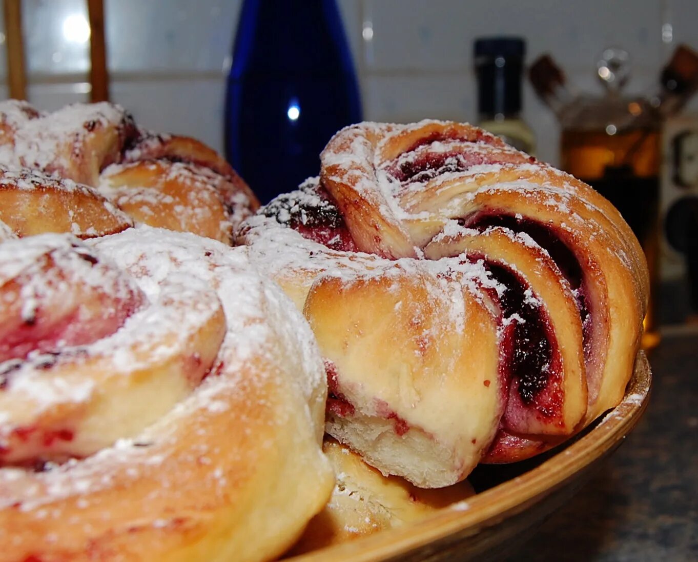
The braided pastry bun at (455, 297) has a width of 101 mm.
